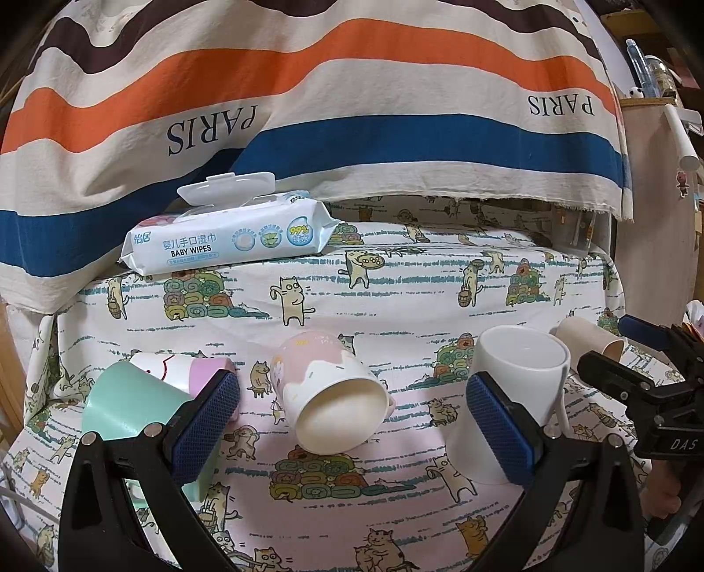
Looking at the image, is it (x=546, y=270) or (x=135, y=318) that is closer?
(x=135, y=318)

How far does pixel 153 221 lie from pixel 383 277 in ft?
0.806

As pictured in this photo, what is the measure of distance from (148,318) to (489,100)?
0.486 metres

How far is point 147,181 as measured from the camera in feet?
0.650

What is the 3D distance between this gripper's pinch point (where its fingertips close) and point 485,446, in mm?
121

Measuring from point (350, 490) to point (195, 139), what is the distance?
0.354 metres

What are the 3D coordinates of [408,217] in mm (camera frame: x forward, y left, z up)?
(417, -93, 123)

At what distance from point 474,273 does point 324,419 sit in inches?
8.88

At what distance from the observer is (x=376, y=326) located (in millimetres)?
283

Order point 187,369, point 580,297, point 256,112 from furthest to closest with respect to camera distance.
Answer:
point 580,297 → point 256,112 → point 187,369

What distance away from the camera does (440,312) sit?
0.293 m

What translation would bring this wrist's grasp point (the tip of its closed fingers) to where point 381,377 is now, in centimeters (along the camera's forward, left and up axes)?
(17.1, -3.7, -6.2)

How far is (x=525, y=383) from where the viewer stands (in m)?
0.133

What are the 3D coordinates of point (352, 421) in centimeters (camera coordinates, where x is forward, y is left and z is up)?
(22.9, -0.2, -11.7)

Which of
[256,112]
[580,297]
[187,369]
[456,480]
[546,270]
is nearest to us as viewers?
[456,480]

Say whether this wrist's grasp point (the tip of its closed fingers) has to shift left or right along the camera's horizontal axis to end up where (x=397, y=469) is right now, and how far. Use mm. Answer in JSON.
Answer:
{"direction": "right", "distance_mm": 39}

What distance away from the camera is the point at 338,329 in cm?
27.7

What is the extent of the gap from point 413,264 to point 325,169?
0.512 feet

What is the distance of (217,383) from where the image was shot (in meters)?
0.097

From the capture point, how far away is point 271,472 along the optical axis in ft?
0.585

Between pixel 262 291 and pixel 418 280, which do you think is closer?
pixel 262 291

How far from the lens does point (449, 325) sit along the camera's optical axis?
30.2cm

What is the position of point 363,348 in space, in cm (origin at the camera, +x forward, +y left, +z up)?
(29.1, -1.5, -6.0)

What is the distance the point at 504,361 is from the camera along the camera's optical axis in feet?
0.467

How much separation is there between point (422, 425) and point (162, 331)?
283mm

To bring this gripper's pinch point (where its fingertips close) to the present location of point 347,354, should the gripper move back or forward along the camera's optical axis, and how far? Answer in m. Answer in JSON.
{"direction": "forward", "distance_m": 0.091}

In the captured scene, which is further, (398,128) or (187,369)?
(398,128)
